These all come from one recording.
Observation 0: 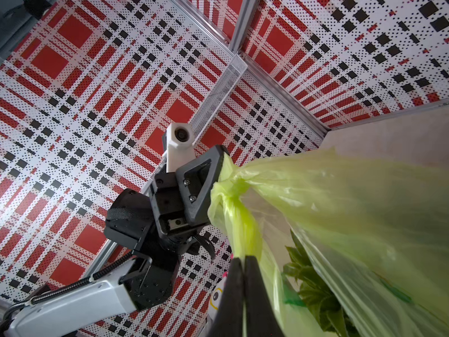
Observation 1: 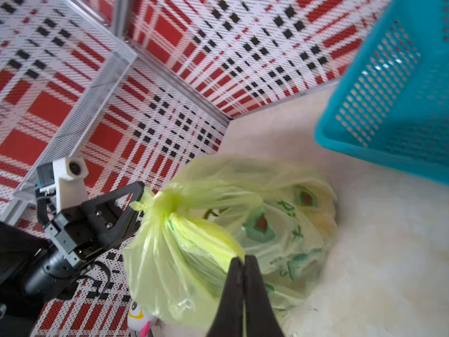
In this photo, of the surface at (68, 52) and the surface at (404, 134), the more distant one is the surface at (68, 52).
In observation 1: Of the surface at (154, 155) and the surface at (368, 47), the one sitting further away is the surface at (154, 155).
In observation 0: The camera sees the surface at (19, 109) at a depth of 620 mm.
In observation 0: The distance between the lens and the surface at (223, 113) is 705 mm.
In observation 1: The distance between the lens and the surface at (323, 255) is 272 mm.
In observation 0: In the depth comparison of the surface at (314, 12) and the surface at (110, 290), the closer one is the surface at (110, 290).
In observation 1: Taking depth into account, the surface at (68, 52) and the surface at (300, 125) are 689 mm apart.
